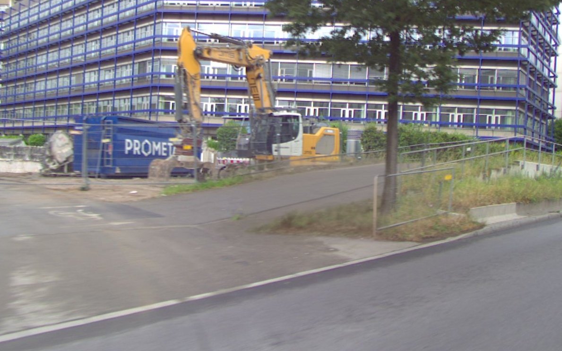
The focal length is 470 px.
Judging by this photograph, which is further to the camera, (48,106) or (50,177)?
(48,106)

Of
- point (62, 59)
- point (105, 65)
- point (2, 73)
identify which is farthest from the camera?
point (2, 73)

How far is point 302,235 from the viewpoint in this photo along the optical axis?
8.97 m

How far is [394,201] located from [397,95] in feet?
7.71

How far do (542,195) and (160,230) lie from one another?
1184 centimetres

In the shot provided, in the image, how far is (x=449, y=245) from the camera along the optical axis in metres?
9.10

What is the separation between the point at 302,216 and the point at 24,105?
71.8 m

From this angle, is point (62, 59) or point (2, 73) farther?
point (2, 73)

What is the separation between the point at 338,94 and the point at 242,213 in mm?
39831

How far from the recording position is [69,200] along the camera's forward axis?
1096cm

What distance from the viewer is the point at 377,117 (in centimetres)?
4783

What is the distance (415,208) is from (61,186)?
10.3 metres

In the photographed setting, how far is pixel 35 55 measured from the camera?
65.6 meters

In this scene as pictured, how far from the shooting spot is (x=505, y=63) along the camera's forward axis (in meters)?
48.4

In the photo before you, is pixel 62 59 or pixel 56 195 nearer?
pixel 56 195

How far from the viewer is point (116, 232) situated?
7.81 metres

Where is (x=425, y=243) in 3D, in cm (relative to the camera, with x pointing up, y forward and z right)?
(-123, 917, 268)

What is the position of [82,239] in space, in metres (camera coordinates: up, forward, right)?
(-0.96, 7.09, -3.10)

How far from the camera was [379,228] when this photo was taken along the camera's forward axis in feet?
31.5

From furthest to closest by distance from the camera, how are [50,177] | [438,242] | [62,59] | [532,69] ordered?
[62,59]
[532,69]
[50,177]
[438,242]

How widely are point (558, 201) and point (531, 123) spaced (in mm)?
40868

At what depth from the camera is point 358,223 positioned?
9.23 meters

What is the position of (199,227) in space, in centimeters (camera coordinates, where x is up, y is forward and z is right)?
(-97, 903, -160)
